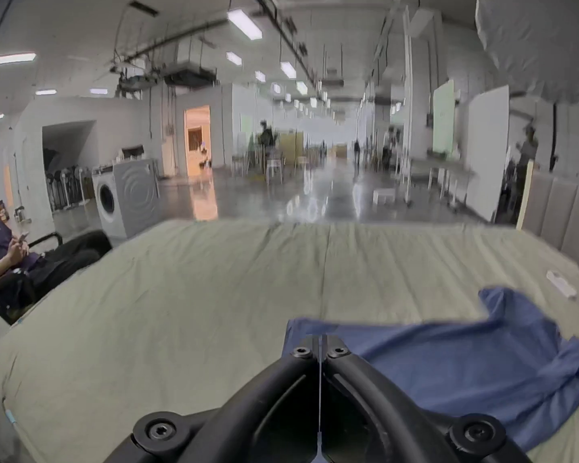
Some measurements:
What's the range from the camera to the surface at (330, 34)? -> about 516.0 cm
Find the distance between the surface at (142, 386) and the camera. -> about 28.0 cm
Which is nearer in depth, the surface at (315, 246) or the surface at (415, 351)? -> the surface at (415, 351)
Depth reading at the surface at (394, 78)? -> about 554.2 cm
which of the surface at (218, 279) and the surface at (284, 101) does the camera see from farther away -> the surface at (284, 101)
